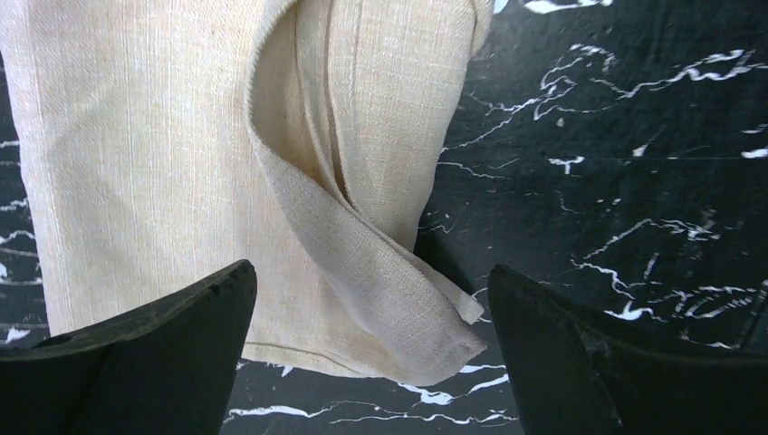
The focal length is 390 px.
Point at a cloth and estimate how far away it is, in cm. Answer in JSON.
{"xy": [233, 121], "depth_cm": 16.5}
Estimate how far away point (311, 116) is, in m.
0.159
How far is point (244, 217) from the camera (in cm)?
18.4
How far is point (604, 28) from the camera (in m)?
0.159
